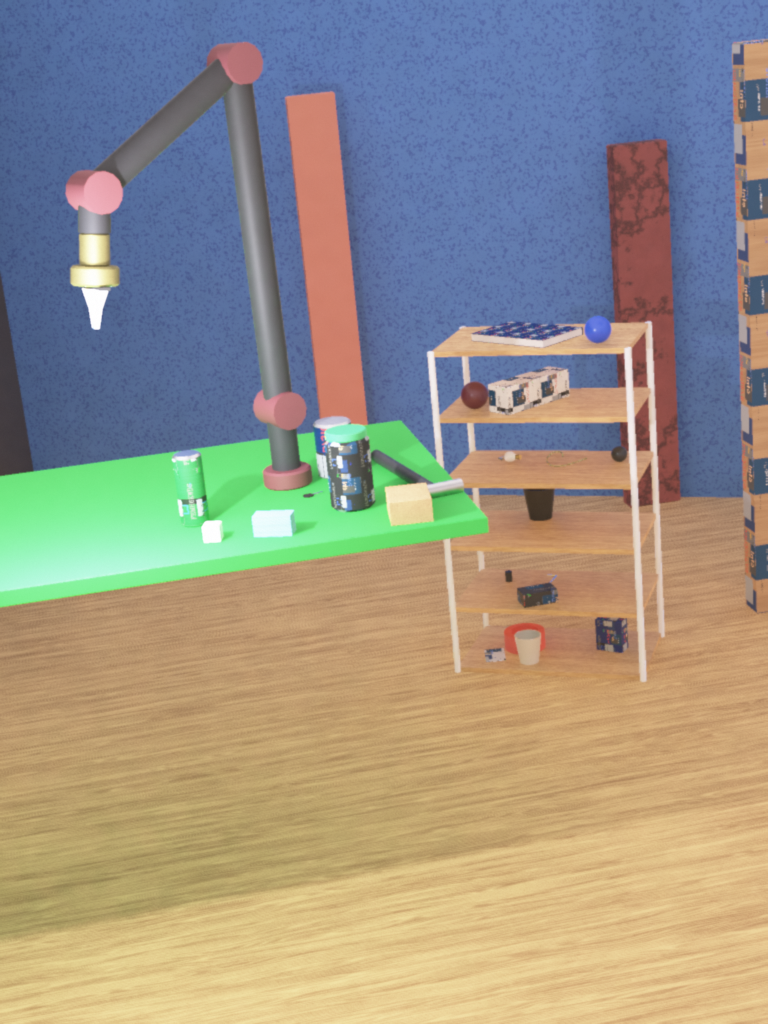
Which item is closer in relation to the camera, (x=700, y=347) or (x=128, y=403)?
(x=700, y=347)

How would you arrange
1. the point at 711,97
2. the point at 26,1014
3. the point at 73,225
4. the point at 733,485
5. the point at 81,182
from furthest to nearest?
1. the point at 73,225
2. the point at 733,485
3. the point at 711,97
4. the point at 26,1014
5. the point at 81,182

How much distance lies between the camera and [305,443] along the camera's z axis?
3359 millimetres

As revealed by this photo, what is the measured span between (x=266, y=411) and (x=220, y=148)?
2906 millimetres

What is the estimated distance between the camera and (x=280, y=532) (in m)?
2.77

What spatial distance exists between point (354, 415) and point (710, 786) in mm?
2417

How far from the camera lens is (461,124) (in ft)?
17.57

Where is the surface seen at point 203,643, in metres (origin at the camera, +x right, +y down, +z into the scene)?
(-0.530, 0.386, 4.633)

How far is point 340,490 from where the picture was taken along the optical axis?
9.359ft

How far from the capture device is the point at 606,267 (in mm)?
5352

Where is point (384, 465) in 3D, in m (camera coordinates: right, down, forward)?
(0.001, -0.091, 3.092)

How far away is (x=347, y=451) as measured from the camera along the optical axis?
2.83 m

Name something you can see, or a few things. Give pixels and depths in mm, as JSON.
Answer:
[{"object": "block", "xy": [212, 531], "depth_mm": 2768}, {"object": "can", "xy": [191, 488], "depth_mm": 2842}]

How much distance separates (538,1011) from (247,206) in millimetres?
1543

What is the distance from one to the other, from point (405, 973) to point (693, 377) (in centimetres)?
293.9

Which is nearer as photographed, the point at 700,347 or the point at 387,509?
the point at 387,509

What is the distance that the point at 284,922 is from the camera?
10.377 ft

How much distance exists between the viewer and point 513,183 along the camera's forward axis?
5362 mm
